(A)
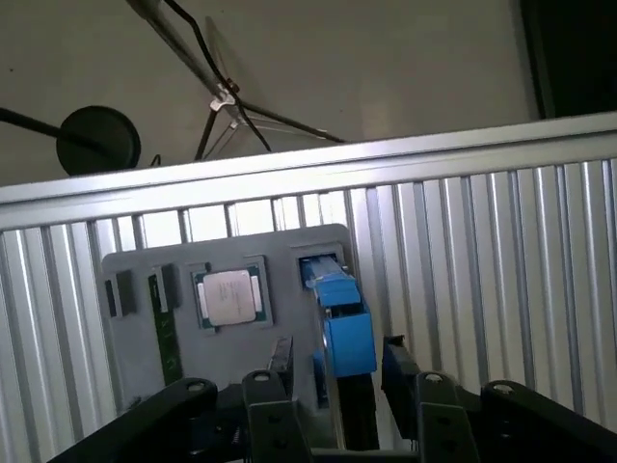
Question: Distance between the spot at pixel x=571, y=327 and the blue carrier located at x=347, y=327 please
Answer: The real-world distance between the spot at pixel x=571, y=327 and the blue carrier located at x=347, y=327 is approximately 10.8 inches.

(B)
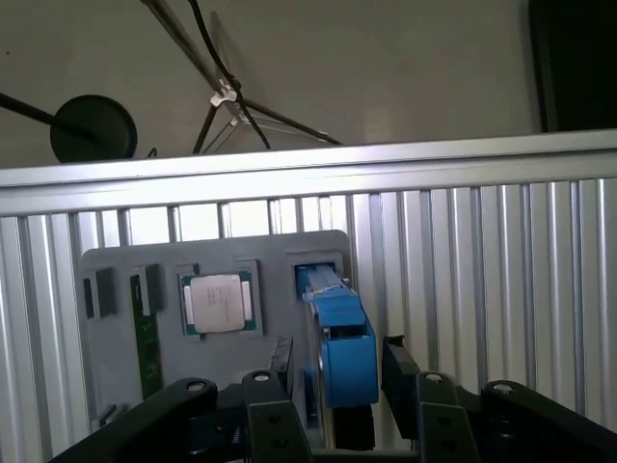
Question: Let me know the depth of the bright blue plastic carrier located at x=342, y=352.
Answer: The distance from the camera to the bright blue plastic carrier located at x=342, y=352 is 5.7 inches.

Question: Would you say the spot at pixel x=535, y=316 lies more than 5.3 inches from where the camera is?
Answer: yes

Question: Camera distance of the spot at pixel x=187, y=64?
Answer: The estimated depth of the spot at pixel x=187, y=64 from the camera is 44.3 inches.

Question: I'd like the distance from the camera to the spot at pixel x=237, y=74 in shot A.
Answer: The camera sees the spot at pixel x=237, y=74 in shot A at a depth of 45.2 inches.

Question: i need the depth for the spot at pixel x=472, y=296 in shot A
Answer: From the lens, the spot at pixel x=472, y=296 in shot A is about 13.0 inches away.

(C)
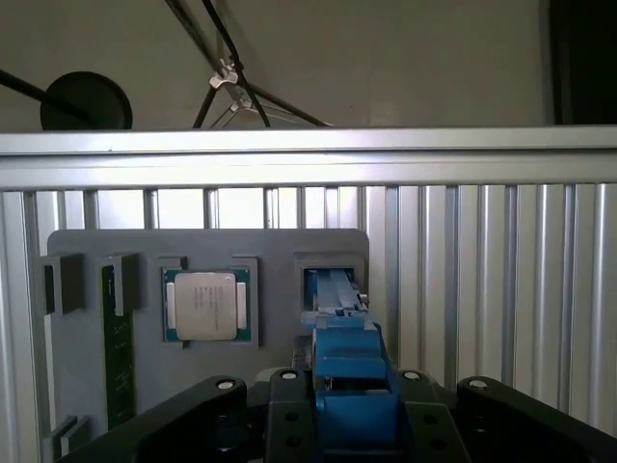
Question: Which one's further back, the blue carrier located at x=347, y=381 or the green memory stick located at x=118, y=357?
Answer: Checking the blue carrier located at x=347, y=381 against the green memory stick located at x=118, y=357, the farther from the camera turns out to be the green memory stick.

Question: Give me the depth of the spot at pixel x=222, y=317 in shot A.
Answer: The distance from the camera to the spot at pixel x=222, y=317 in shot A is 12.0 inches.

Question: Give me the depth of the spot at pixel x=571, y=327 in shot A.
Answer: The depth of the spot at pixel x=571, y=327 in shot A is 13.1 inches.

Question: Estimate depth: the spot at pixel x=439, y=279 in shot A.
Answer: Looking through the camera, the spot at pixel x=439, y=279 in shot A is about 12.9 inches away.

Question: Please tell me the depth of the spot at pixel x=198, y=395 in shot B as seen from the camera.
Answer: By my estimate, the spot at pixel x=198, y=395 in shot B is 4.0 inches from the camera.

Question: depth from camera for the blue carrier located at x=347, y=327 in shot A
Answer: The range from the camera to the blue carrier located at x=347, y=327 in shot A is 6.5 inches.

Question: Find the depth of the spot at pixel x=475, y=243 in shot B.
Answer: From where the picture was taken, the spot at pixel x=475, y=243 in shot B is about 12.3 inches away.

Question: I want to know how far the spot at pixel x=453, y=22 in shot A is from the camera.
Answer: The z-distance from the camera to the spot at pixel x=453, y=22 in shot A is 45.3 inches.

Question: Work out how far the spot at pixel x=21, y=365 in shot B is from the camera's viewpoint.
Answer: Along the camera's viewing axis, the spot at pixel x=21, y=365 in shot B is 11.7 inches out.

